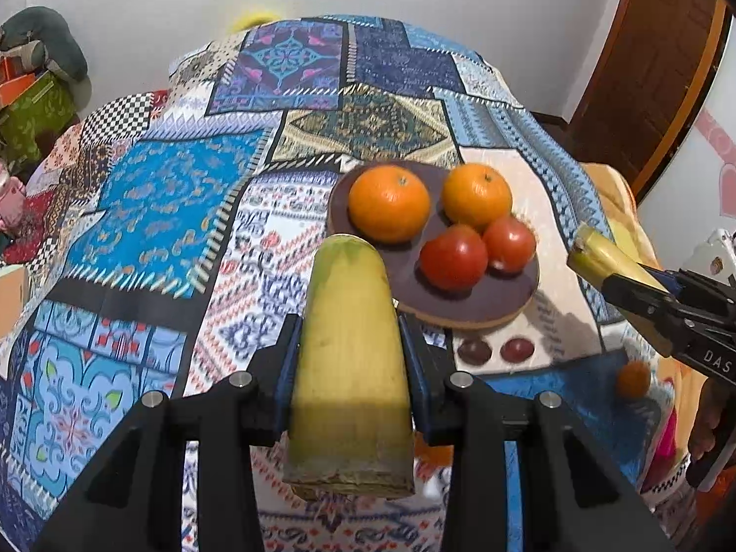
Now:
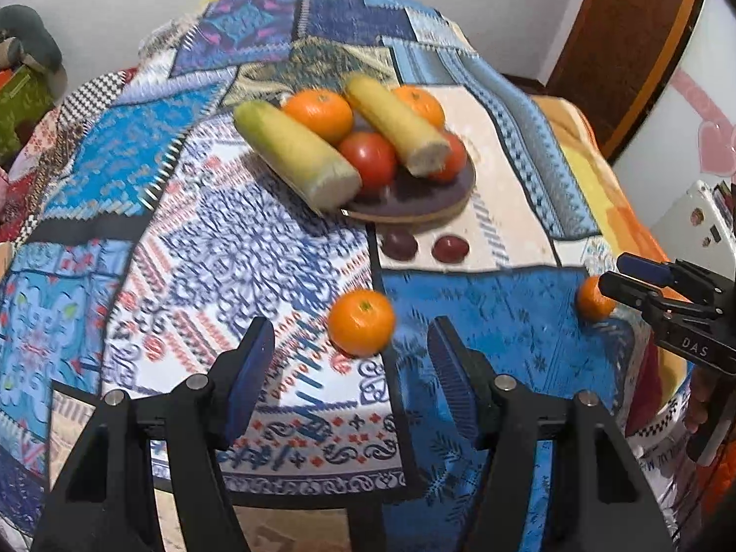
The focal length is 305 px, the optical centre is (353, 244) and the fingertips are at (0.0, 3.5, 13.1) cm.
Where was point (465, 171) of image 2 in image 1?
[532, 263]
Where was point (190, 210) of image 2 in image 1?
[251, 300]
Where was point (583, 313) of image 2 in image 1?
[621, 396]
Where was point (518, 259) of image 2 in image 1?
[571, 351]
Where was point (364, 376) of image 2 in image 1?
[444, 482]
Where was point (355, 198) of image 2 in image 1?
[436, 303]
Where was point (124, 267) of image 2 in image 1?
[180, 365]
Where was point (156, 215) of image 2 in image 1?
[212, 303]
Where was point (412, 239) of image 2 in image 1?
[487, 344]
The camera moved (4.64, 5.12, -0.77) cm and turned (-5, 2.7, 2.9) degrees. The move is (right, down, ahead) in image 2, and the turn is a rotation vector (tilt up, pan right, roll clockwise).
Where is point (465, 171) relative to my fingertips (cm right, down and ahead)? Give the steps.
Same point in image 1: (532, 263)
Lens distortion: too large to triangulate
Estimated depth: about 26.0 cm
Right of the camera: about 10.3 cm
Down from the camera: about -6.7 cm
From the fingertips = (right, down, depth) - fingertips = (10.3, -6.7, 26.0) - (0.0, 3.5, 13.1) = (10.3, -10.2, 12.9) cm
Would the fingertips close on that exact spot? no
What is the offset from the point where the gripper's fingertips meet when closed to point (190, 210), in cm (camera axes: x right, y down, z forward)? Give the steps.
Same point in image 1: (251, 300)
Lens distortion: too large to triangulate
Estimated depth: about 21.0 cm
Right of the camera: about -12.6 cm
Down from the camera: about -2.6 cm
From the fingertips = (right, down, depth) - fingertips = (-12.6, -2.6, 21.0) - (0.0, 3.5, 13.1) = (-12.6, -6.1, 7.9) cm
Would the fingertips close on that exact spot? no
